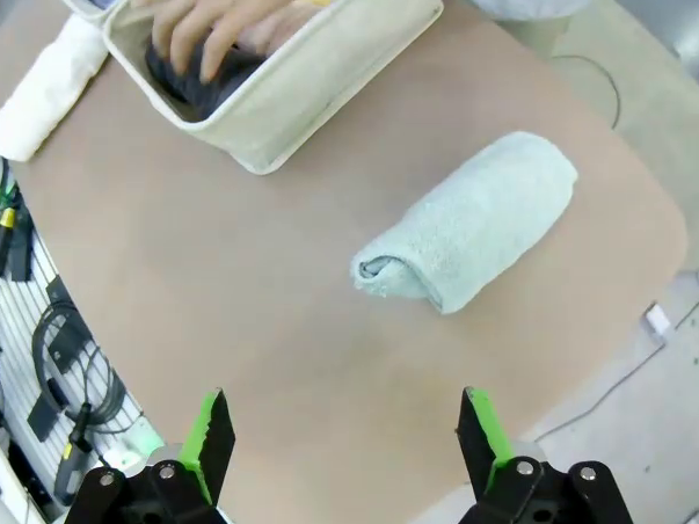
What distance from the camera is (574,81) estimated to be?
121.9 cm

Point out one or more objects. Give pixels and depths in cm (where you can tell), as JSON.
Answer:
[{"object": "rolled towel", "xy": [472, 219], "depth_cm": 23.7}, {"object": "dark grey roll", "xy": [190, 85]}]

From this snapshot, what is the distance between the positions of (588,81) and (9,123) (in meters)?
1.582

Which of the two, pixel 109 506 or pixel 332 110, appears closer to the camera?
pixel 109 506

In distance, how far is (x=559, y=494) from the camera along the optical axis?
0.284 ft

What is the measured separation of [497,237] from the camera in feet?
0.853

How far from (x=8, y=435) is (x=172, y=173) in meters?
0.776

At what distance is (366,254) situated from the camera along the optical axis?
19.8 cm

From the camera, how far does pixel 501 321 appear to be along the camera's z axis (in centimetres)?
37.3

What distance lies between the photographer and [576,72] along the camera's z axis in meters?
1.214

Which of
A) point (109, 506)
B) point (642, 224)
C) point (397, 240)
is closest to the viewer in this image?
point (109, 506)

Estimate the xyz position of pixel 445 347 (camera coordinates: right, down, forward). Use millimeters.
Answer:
(90, 79, 382)

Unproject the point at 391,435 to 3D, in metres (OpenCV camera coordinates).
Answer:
(0.041, 0.169, 0.386)

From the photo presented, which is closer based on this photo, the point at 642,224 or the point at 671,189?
the point at 642,224

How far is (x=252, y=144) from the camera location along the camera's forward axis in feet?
1.146

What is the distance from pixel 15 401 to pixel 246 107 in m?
0.844

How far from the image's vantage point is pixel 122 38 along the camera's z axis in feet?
1.155

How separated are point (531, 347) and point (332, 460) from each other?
0.227 meters
